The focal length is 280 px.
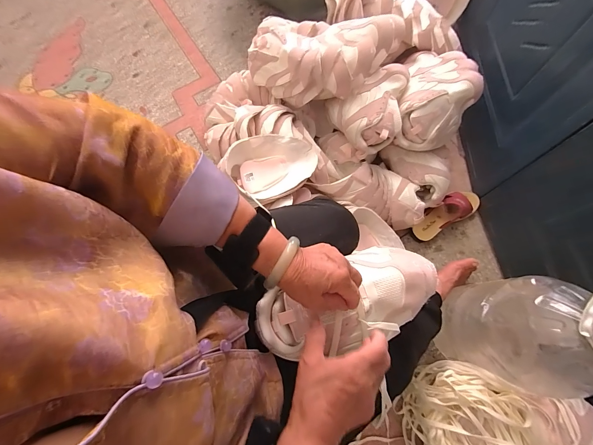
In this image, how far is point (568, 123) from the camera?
1.743 feet

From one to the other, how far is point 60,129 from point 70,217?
6.6cm

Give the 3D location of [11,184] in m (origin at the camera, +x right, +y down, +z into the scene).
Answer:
(-0.159, -0.021, 0.156)

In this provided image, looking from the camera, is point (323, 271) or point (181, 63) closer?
point (323, 271)

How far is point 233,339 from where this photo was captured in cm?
30.3

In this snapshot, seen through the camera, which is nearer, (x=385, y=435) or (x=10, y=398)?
(x=10, y=398)

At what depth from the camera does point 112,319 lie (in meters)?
0.174

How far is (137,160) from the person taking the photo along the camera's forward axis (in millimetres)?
246

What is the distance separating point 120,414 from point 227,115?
83.9cm

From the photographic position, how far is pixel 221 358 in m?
0.282

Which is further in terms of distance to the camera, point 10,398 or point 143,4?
point 143,4

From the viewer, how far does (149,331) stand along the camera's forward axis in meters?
0.191

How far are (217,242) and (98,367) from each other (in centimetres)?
15.1

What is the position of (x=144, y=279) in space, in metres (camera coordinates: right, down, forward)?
(-0.120, 0.045, 0.221)

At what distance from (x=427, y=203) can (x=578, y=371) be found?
0.452 m

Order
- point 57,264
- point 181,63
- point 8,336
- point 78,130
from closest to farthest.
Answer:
point 8,336
point 57,264
point 78,130
point 181,63

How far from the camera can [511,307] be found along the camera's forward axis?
1.611 feet

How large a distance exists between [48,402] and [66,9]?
5.224ft

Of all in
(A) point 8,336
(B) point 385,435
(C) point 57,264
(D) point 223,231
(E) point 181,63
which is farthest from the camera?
(E) point 181,63

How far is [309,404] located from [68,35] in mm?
1618

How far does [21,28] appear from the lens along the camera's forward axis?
3.798ft

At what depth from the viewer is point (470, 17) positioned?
856 millimetres

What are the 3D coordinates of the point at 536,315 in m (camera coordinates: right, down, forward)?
(0.388, 0.150, 0.449)
